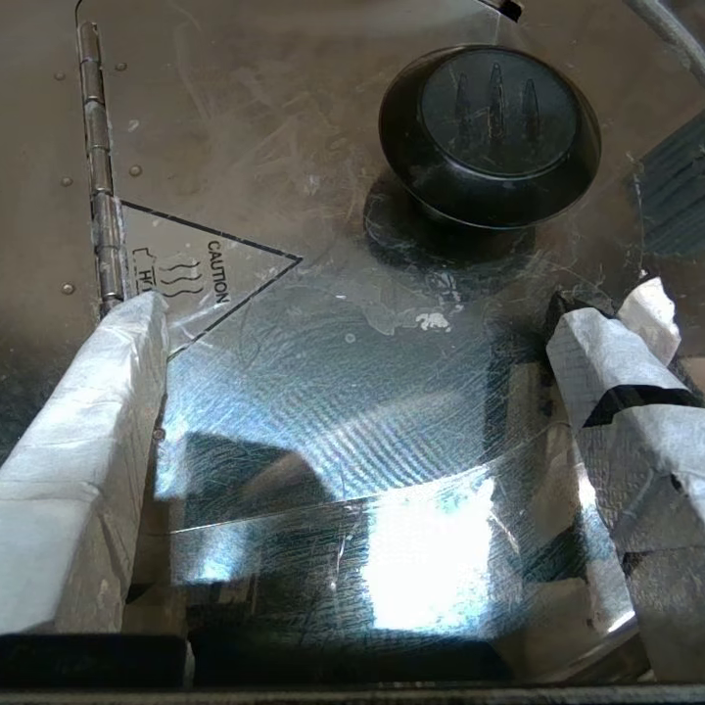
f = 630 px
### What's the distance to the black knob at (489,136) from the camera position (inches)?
3.4 in

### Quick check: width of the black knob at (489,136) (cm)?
3.1 cm

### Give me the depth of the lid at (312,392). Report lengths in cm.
9.5 cm

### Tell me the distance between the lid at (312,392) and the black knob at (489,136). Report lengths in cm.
4.4 cm

